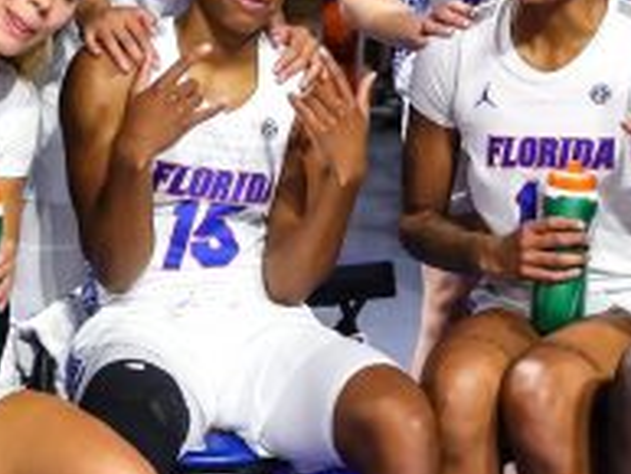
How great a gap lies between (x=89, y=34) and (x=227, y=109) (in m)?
0.28

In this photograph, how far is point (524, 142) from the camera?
4.21m

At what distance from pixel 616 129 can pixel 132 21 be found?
896mm

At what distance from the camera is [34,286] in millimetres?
4515

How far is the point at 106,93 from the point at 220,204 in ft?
0.93

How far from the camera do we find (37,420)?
3.62 m

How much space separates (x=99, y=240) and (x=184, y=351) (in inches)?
10.5

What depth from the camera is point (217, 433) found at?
12.9 ft

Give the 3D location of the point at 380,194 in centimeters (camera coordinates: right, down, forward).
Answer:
(26, -17, 911)

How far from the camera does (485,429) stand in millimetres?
3933

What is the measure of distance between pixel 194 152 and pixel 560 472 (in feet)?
2.83

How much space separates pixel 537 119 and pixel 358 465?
2.54ft

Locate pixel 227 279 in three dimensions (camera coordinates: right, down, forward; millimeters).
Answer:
(-155, 75, 4151)

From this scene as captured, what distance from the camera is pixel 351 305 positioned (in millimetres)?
4596

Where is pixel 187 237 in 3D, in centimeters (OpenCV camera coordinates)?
(-23, 0, 415)

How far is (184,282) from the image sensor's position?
4135mm

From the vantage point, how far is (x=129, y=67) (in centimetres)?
411

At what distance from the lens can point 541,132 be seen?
421cm
